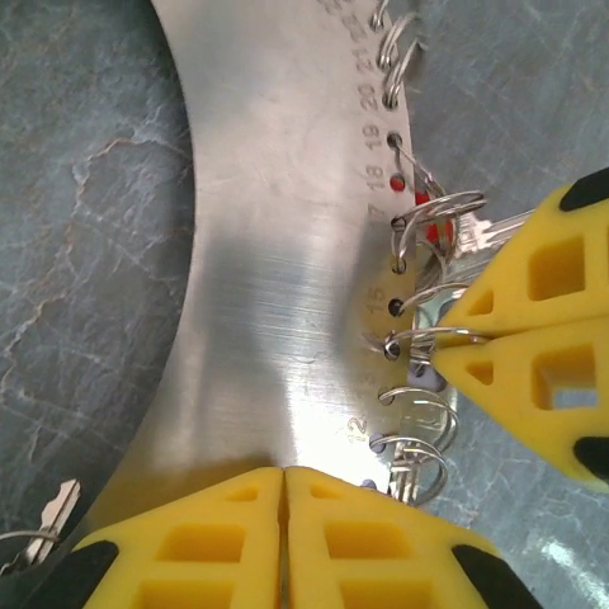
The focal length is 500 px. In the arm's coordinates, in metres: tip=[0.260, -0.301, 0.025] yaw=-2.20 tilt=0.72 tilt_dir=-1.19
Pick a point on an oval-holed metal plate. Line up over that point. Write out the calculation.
Oval-holed metal plate: pixel (36, 183)
Spot straight below the gripper: (253, 475)
Error right in the image ≈ -0.045 m
Error up in the image ≈ 0.059 m
Image right, in the arm's axes = (cos(yaw), sin(yaw)) = (cos(-2.20), sin(-2.20)) = (-0.589, -0.808)
Image up, in the arm's axes = (-sin(yaw), cos(yaw)) = (0.808, -0.589)
Move = error right * image right + error up * image up = -0.045 * (-0.589, -0.808) + 0.059 * (0.808, -0.589) = (0.074, 0.002) m
Target = tip + move = (0.260, -0.301) + (0.074, 0.002) = (0.334, -0.299) m
Distance to move = sqrt(0.074^2 + 0.002^2) = 0.074 m
Lined up before the move (within 0.02 m)? 0.074 >= 0.02, so no
